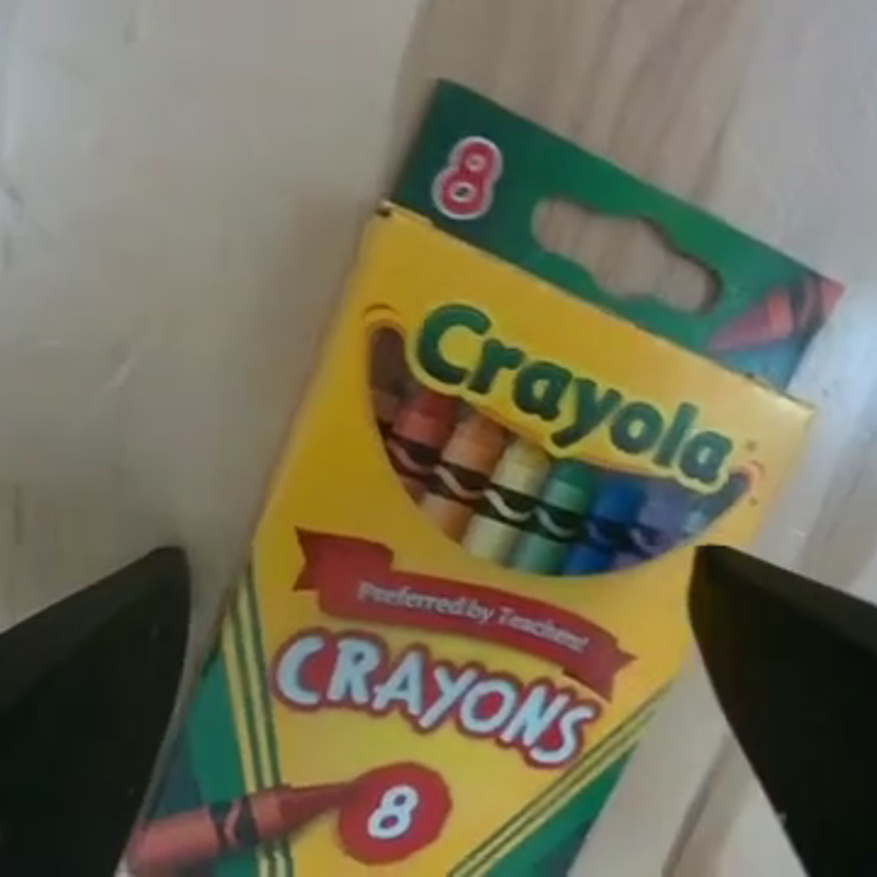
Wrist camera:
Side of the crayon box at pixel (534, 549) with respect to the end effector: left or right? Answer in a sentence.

With respect to the fingers, the crayon box at pixel (534, 549) is located on the right.

